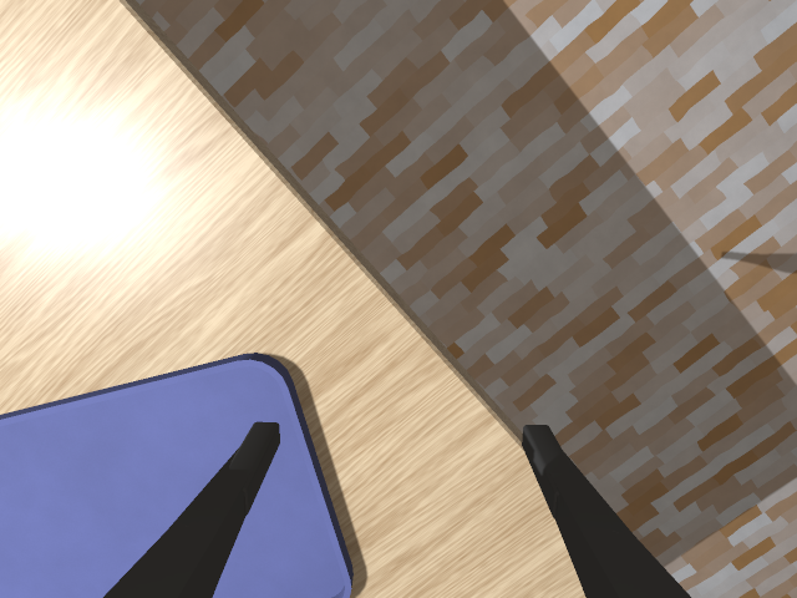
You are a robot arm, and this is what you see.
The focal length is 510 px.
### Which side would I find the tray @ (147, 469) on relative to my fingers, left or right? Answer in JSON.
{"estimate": "left"}

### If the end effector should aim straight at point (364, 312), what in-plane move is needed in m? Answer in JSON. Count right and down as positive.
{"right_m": -0.020, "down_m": -0.008}

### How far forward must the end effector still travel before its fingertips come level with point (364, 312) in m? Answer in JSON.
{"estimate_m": 0.118}

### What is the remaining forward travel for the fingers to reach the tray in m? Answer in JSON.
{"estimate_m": 0.113}

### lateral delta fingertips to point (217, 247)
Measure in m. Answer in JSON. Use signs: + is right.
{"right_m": -0.098}

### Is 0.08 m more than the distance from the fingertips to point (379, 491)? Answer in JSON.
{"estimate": false}

